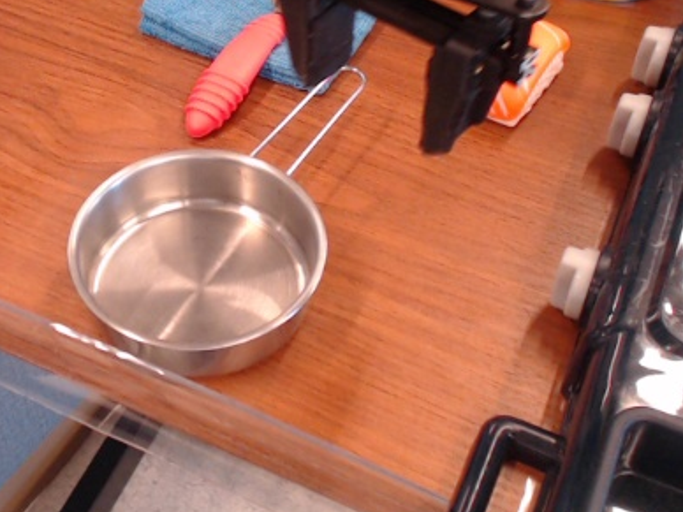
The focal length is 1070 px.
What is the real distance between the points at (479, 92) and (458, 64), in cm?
1.4
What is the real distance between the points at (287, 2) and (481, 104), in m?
0.07
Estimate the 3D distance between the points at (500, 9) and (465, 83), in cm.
2.7
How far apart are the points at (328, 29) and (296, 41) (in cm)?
1.2
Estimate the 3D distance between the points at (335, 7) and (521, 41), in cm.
7.8
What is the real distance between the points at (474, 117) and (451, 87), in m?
0.04
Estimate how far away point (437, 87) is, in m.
0.34
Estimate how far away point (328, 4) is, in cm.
37.0
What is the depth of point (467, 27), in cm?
32.8
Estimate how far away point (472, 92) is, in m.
0.33
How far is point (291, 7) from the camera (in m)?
0.37
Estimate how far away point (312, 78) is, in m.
0.39
